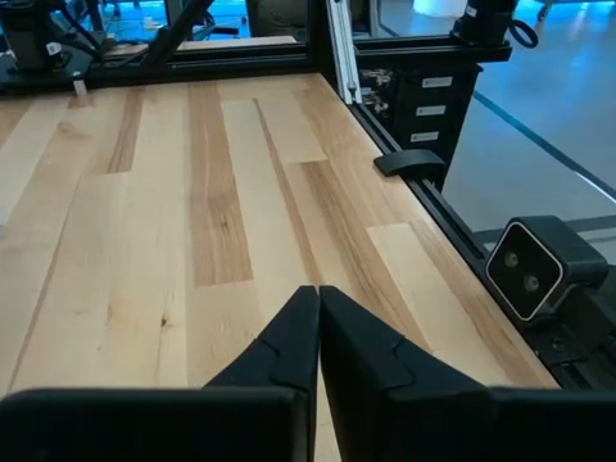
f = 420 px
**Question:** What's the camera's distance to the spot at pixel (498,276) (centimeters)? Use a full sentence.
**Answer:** In camera coordinates, the spot at pixel (498,276) has a depth of 27.2 centimeters.

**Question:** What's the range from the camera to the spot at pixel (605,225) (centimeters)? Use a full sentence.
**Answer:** The range from the camera to the spot at pixel (605,225) is 194.4 centimeters.

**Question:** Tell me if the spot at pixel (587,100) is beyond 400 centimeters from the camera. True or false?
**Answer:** false

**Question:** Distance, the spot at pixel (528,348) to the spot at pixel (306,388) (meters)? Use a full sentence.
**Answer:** Measured in 3D, the distance from the spot at pixel (528,348) to the spot at pixel (306,388) is 0.238 meters.

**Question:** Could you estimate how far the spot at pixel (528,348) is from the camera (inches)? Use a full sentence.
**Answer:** Measured from the camera, the spot at pixel (528,348) is 9.9 inches away.

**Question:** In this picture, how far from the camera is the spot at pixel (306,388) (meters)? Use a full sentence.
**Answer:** The camera is separated from the spot at pixel (306,388) by 0.058 meters.

